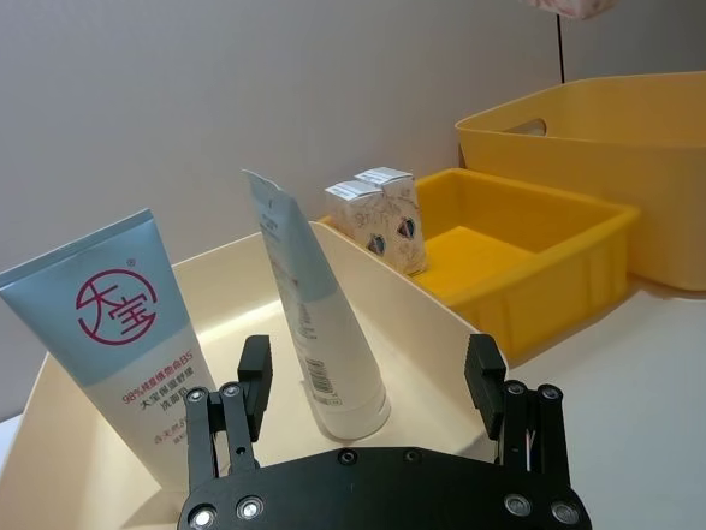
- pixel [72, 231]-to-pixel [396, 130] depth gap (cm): 9.4
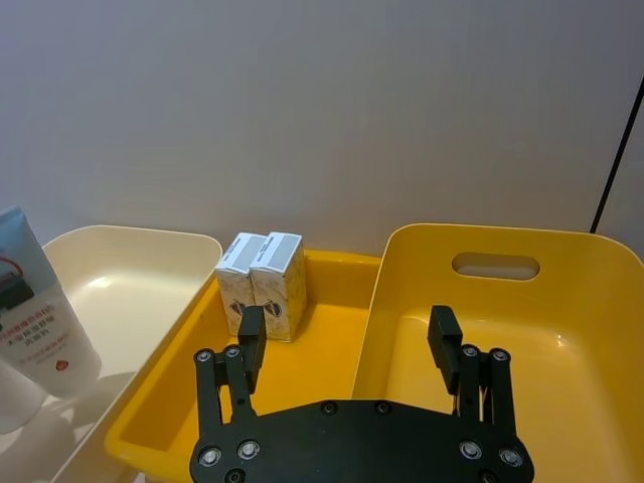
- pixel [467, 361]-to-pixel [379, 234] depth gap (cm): 26.7
